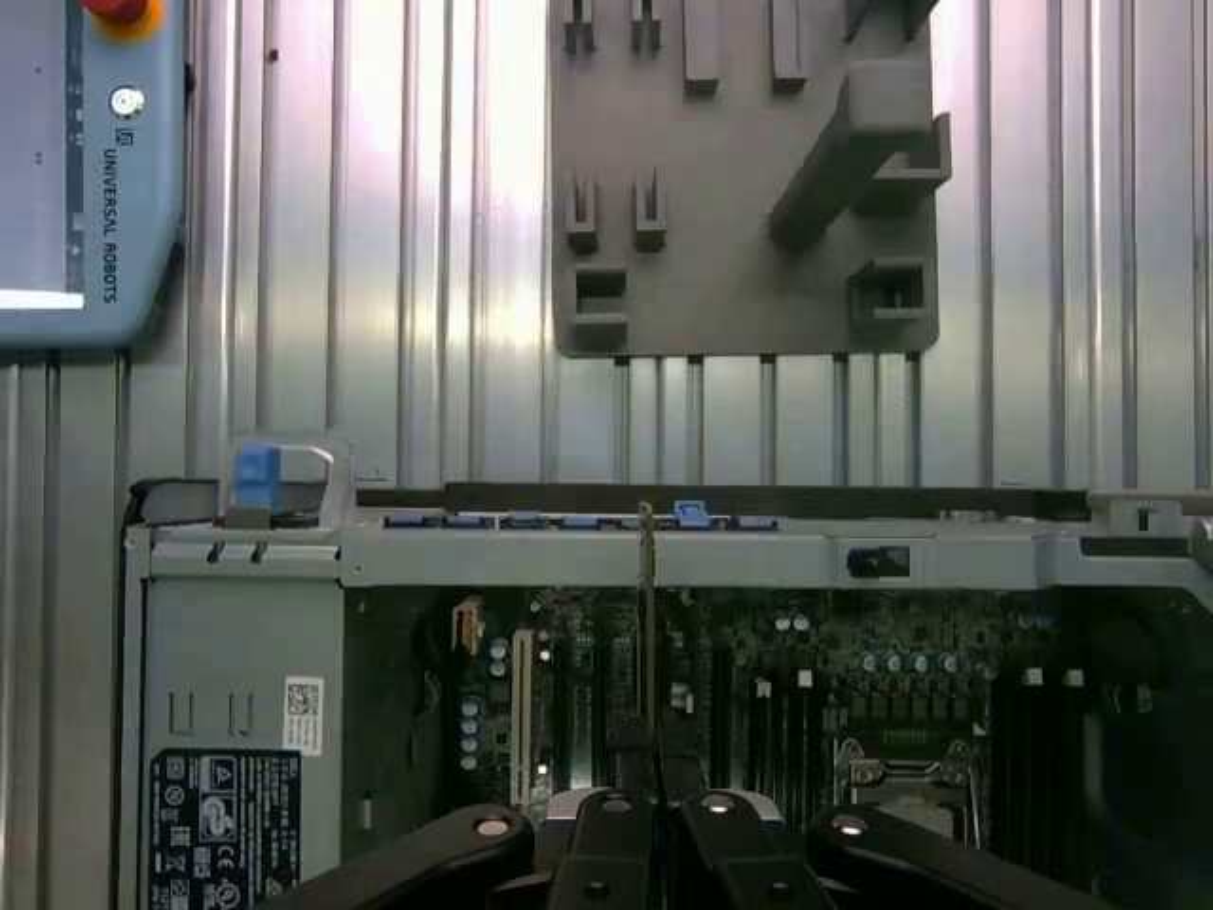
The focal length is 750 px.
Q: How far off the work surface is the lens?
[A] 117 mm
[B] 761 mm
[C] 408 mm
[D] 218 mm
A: C
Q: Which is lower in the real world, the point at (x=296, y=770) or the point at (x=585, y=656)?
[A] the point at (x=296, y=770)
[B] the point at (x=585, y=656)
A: B
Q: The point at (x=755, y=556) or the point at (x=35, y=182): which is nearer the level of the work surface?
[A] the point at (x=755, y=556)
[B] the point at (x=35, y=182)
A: B
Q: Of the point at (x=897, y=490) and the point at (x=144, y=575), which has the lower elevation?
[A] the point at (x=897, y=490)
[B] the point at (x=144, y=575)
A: A
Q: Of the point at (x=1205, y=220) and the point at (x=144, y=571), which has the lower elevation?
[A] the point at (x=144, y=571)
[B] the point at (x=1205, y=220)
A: B
